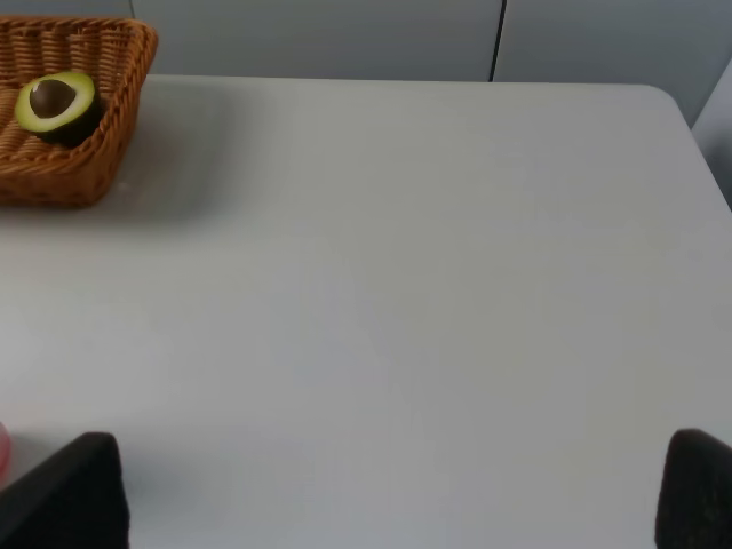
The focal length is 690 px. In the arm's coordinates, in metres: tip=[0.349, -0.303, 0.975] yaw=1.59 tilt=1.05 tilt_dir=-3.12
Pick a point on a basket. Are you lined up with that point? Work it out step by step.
Basket: pixel (104, 127)
Spot straight below the gripper: below the image
Error right in the image ≈ -0.191 m
Error up in the image ≈ 0.340 m
Image right, in the arm's axes = (cos(yaw), sin(yaw)) = (cos(1.59), sin(1.59)) = (-0.019, 1.000)
Image up, in the arm's axes = (-sin(yaw), cos(yaw)) = (-1.000, -0.019)
Move = error right · image right + error up · image up = -0.191 · (-0.019, 1.000) + 0.340 · (-1.000, -0.019) = (-0.336, -0.197) m
Target = tip + move = (0.349, -0.303) + (-0.336, -0.197) = (0.013, -0.500) m
Distance to move = √((-0.336)² + (-0.197)²) = 0.389 m
Lined up (within 0.02 m)? 0.389 ≥ 0.02, so no
